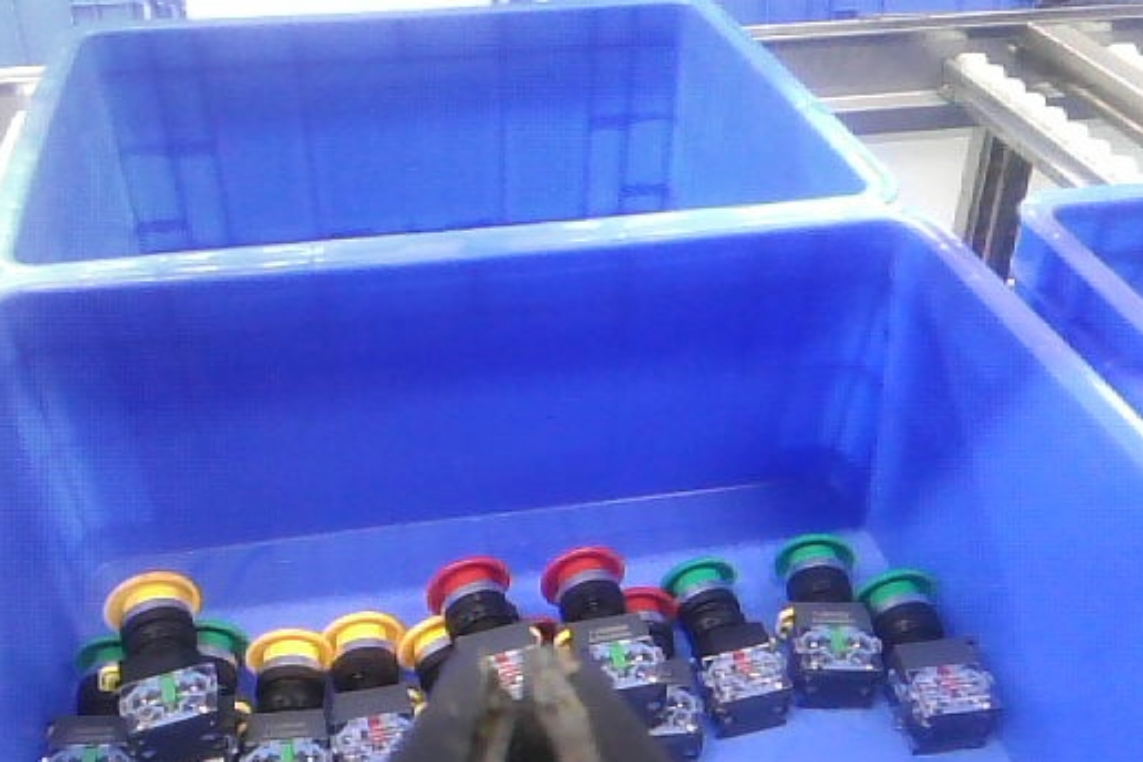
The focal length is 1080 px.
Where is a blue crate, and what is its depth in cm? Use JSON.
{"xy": [218, 136], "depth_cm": 74.2}
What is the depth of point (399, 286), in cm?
47.7
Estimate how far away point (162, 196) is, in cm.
76.1
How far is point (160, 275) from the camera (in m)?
0.46
